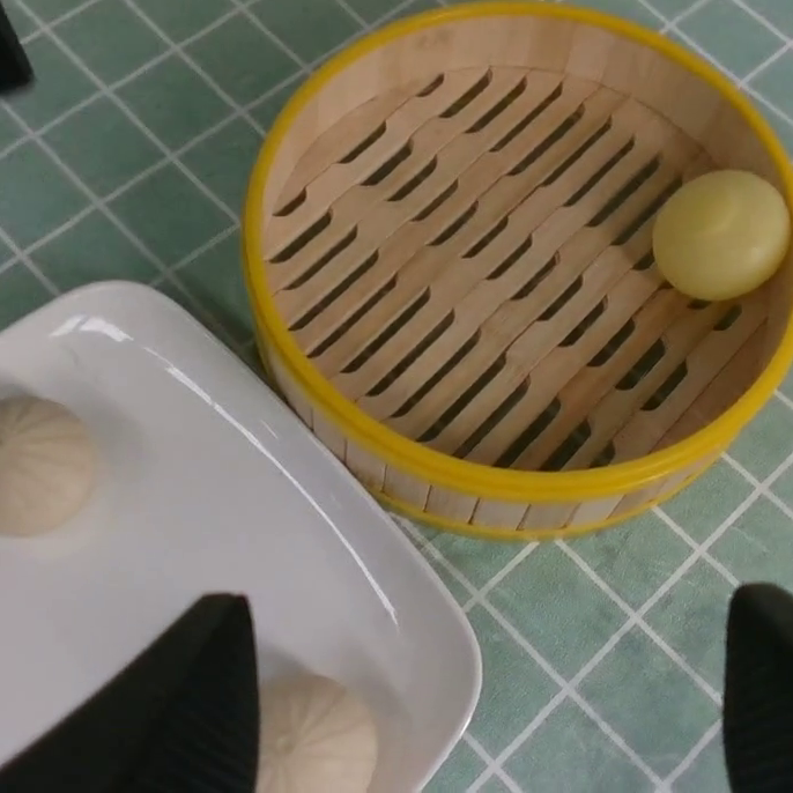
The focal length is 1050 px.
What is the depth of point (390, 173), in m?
0.461
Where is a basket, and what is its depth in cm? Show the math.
Location: (518, 384)
Edge pixels: (327, 63), (718, 455)
Apparent span = sqrt((718 - 327)**2 + (455 - 63)**2) = 554 px
True span ~ 22.5 cm
Depth = focal length * true span / apparent span = 1050 * 22.5 / 554 = 42.6 cm
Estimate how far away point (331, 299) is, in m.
0.438
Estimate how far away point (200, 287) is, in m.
0.463
